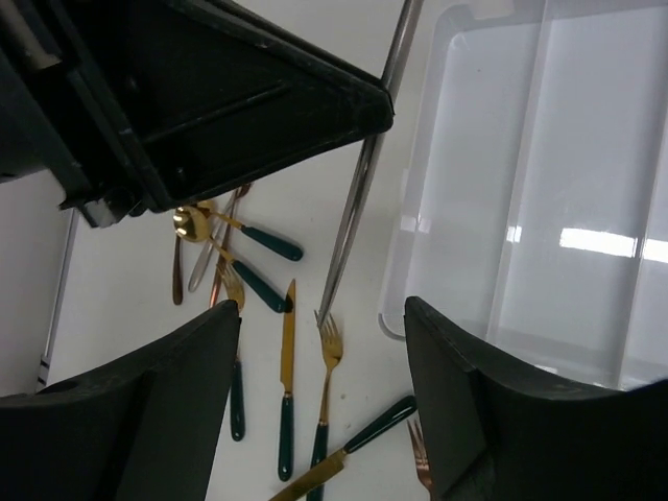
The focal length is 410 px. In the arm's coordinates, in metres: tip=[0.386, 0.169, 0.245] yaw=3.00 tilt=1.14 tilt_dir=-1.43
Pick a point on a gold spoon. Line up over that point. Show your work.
Gold spoon: pixel (191, 223)
Spot straight below the gripper: (467, 318)
Error right in the image ≈ -0.295 m
Error up in the image ≈ 0.113 m
Image right, in the arm's axes = (cos(yaw), sin(yaw)) = (cos(3.00), sin(3.00)) = (-0.990, 0.141)
Image up, in the arm's axes = (-sin(yaw), cos(yaw)) = (-0.141, -0.990)
Move = error right * image right + error up * image up = -0.295 * (-0.990, 0.141) + 0.113 * (-0.141, -0.990) = (0.276, -0.153) m
New position = tip + move = (0.386, 0.169) + (0.276, -0.153) = (0.662, 0.016) m
Distance to move = sqrt(0.276^2 + (-0.153)^2) = 0.316 m
Lined up already (within 0.02 m)? 0.316 >= 0.02, so no
